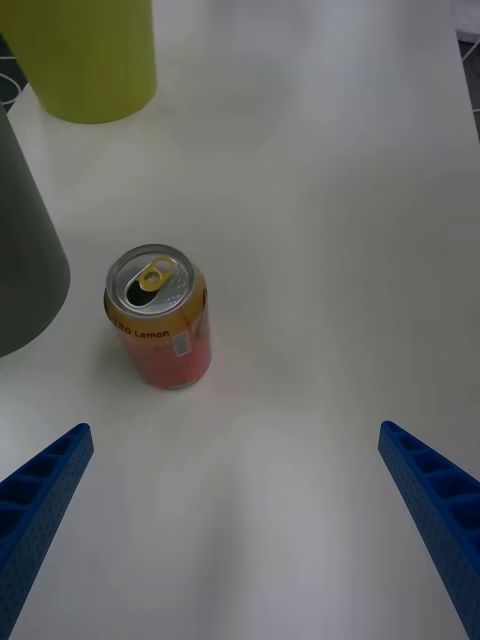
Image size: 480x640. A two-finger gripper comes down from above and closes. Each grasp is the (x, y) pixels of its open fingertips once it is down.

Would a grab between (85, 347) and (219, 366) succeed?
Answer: No

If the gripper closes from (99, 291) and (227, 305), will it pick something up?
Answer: Yes

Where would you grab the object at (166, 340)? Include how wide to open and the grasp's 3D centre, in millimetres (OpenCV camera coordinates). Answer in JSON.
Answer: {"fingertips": [[94, 327], [222, 290]], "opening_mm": 88, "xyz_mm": [-52, -9, 264]}

